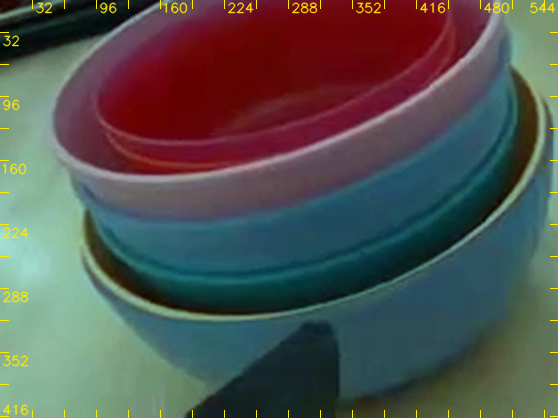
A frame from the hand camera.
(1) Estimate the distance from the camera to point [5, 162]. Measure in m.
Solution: The range from the camera to point [5, 162] is 0.538 m.
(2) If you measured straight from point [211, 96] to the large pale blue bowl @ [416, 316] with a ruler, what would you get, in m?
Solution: The distance from point [211, 96] to the large pale blue bowl @ [416, 316] is 0.143 m.
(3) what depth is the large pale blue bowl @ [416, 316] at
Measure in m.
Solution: In camera coordinates, the large pale blue bowl @ [416, 316] has a depth of 0.204 m.
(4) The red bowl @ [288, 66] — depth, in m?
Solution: The distance from the camera to the red bowl @ [288, 66] is 0.311 m.
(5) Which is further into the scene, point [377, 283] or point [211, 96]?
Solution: From the camera's viewpoint, the farther of point [377, 283] and point [211, 96] is point [211, 96].
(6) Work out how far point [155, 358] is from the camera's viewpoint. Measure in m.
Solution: The depth at point [155, 358] is 0.315 m.
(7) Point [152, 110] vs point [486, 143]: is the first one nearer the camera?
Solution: No
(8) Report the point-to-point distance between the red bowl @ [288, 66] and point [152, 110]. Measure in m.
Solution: From the red bowl @ [288, 66] to point [152, 110] it is 0.058 m.
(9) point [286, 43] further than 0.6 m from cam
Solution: No
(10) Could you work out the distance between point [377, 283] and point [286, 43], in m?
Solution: Measured point to point, point [377, 283] and point [286, 43] are 0.138 m apart.
